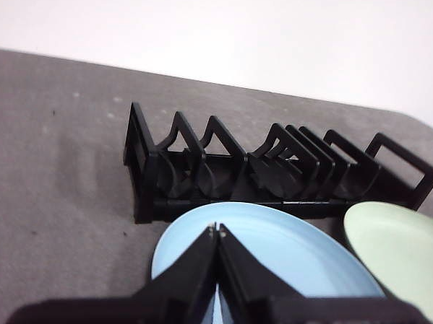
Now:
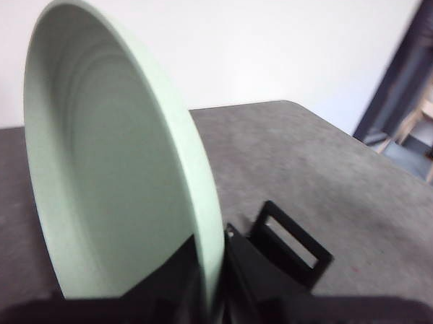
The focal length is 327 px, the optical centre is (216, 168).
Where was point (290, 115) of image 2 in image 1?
[405, 121]
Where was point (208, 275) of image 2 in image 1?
moved
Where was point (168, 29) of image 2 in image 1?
[304, 15]
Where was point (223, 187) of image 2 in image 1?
hidden
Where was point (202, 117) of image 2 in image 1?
[316, 103]
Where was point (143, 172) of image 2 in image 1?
out of view
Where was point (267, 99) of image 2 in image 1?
[381, 104]
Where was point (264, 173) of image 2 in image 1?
hidden
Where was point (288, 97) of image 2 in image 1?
[404, 107]
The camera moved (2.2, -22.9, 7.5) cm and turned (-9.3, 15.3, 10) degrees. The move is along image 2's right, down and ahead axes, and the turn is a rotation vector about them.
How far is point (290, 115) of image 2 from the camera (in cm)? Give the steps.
In image 1: (405, 121)
Lens distortion: small
Corrected for the turn = (405, 121) rotated by (9.3, -15.3, -10) degrees = (293, 50)
Shift in y = 50 − 115 = -65 px
Pixels from centre = 50 − 168 = -118 px
Depth = (focal length × move down − pixels from centre × move ahead) / shift = (327 × (-22.9) − (-118) × 7.5) / (-65) = (-7488.3 − (-885)) / (-65) = -6603.3 / (-65) = 101.6 cm
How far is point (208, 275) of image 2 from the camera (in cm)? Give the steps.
In image 1: it moved, so can't triangulate
Depth by eye ≈ 10.0 cm
